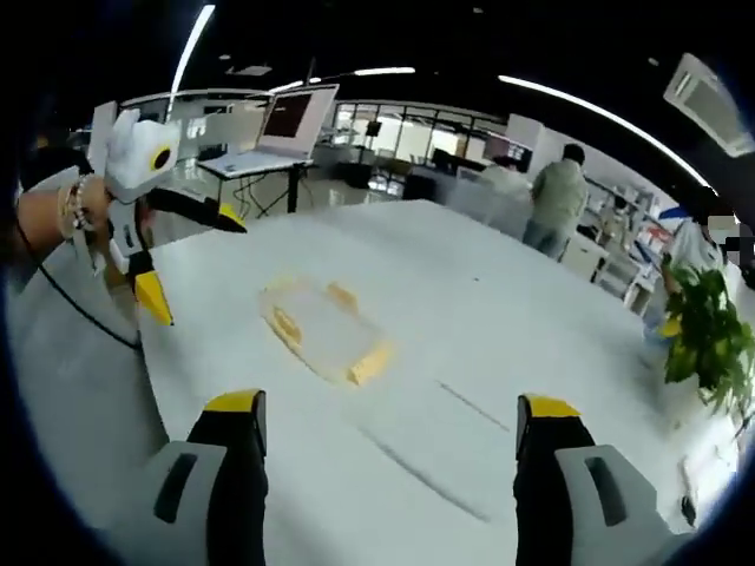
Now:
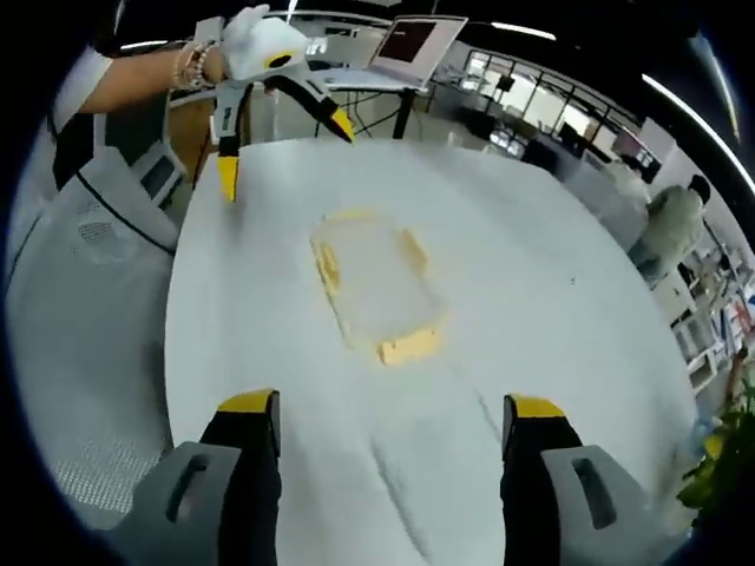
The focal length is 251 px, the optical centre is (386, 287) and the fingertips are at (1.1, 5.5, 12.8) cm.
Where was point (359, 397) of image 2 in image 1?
[350, 415]
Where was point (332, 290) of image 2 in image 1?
[294, 345]
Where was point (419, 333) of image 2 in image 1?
[373, 354]
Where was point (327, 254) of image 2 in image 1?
[281, 316]
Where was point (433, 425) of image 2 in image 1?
[413, 413]
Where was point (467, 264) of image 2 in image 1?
[388, 295]
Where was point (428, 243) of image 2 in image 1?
[352, 287]
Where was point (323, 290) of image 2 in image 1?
[286, 348]
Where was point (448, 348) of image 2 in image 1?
[401, 359]
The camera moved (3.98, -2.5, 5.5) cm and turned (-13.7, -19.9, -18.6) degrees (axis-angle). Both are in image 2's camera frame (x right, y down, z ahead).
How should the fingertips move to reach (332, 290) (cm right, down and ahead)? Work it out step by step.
Match in image 1: (294, 345)
Lens distortion: too large to triangulate
Depth ≈ 23.7 cm
Right of the camera ≈ -5.3 cm
Down from the camera ≈ 0.3 cm
Offset = (right, down, depth) - fingertips = (-5.3, 0.3, 23.7) - (1.1, 5.5, 12.8) = (-6.4, -5.2, 10.9) cm
Between the fingers? no
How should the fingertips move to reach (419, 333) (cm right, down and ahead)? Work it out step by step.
Match in image 1: (373, 354)
Lens distortion: small
Corrected for the turn = (373, 354) rotated by (13.7, 19.9, 18.6) degrees = (449, 301)
Disparity in y = 301 - 333 = -32 px
Pixels from centre = 301 - 287 = 14 px
Depth = (focal length * move down - pixels from centre * move ahead) / disparity = (251 * (-2.5) - 14 * 5.5) / (-32) = (-627.5 - 77) / (-32) = -704.5 / (-32) = 22.0 cm
Right of the camera = (x - centre x) * depth / focal length = (419 - 386) * 22.0 / 251 = 2.9 cm
Down from the camera = (y - centre y) * depth / focal length = (333 - 287) * 22.0 / 251 = 4.0 cm
Offset = (right, down, depth) - fingertips = (2.9, 4.0, 22.0) - (1.1, 5.5, 12.8) = (1.8, -1.5, 9.2) cm
Between the fingers? no
